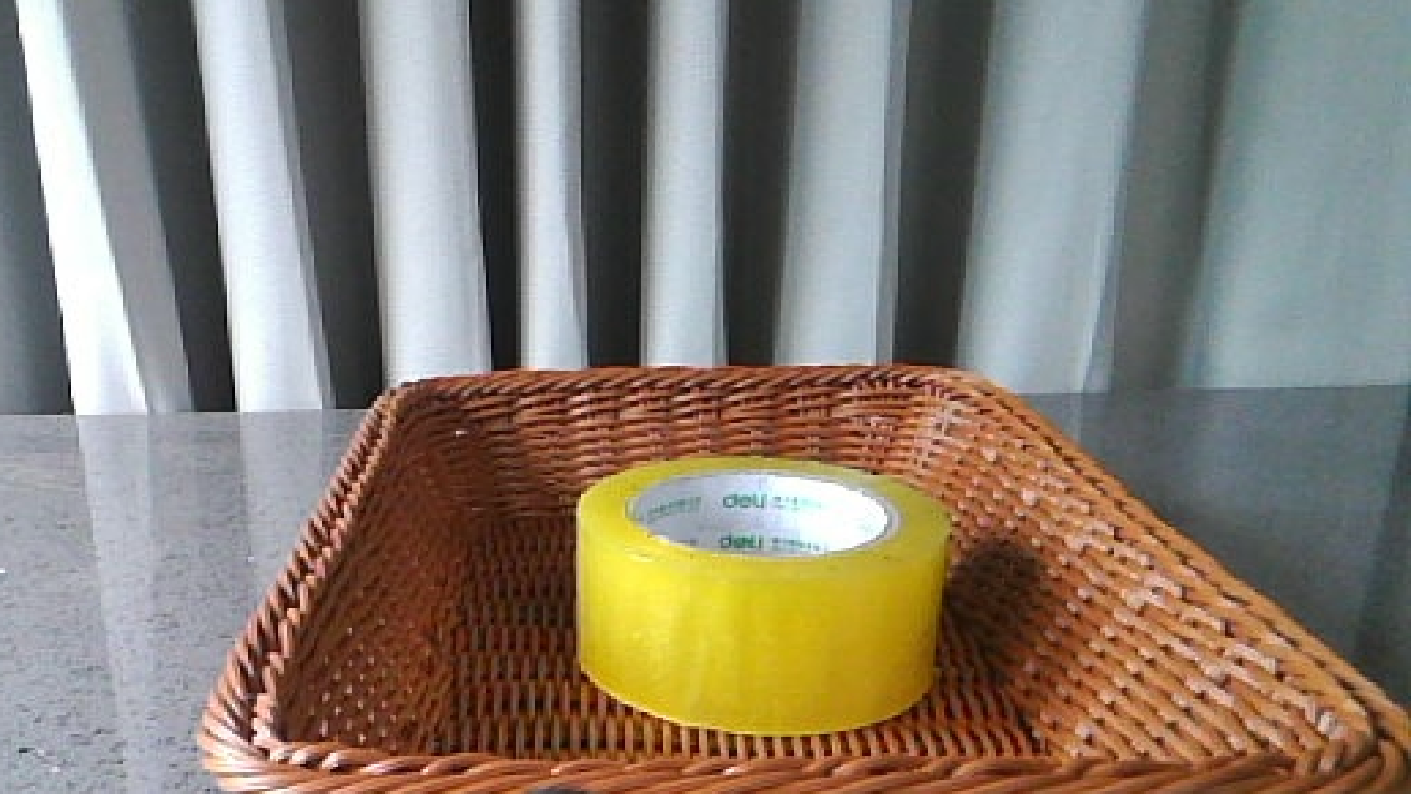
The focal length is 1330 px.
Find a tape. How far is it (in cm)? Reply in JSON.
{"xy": [760, 593], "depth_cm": 35.9}
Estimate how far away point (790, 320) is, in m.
0.771
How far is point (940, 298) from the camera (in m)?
0.788
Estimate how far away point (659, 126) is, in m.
0.723
